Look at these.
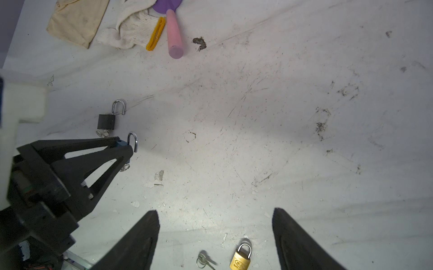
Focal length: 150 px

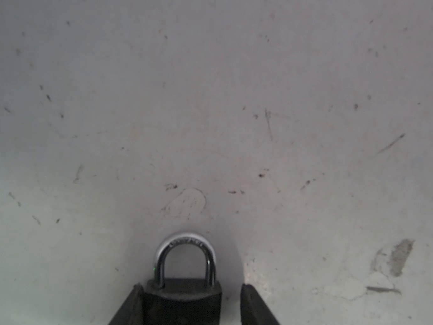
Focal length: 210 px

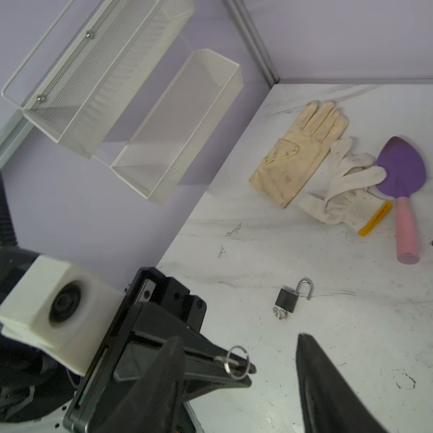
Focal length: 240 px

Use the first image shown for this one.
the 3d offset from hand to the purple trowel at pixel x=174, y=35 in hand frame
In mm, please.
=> 66 mm to the left, 108 mm up and 248 mm forward.
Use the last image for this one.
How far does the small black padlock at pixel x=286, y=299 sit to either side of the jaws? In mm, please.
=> I'd say 89 mm to the right.
